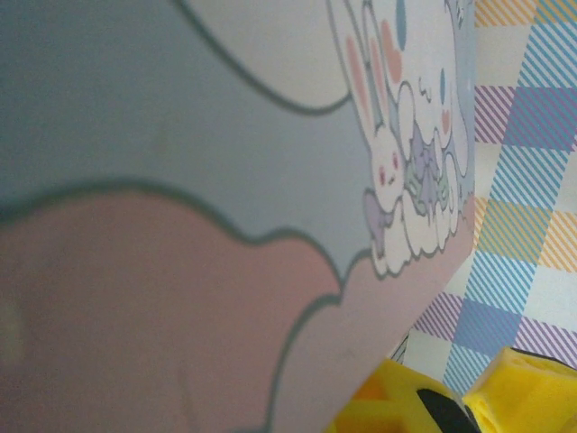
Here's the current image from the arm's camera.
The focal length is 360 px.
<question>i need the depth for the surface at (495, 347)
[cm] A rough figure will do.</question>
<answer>59cm from the camera.</answer>
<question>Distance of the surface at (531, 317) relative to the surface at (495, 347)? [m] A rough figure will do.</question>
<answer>Looks like 0.08m.</answer>
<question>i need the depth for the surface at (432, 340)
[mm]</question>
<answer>I'd say 648mm.</answer>
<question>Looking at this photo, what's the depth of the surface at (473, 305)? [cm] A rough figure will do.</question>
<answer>Roughly 60cm.</answer>
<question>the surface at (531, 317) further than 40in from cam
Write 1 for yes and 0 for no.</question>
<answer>0</answer>
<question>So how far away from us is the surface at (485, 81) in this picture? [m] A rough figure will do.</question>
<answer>Its depth is about 0.56m.</answer>
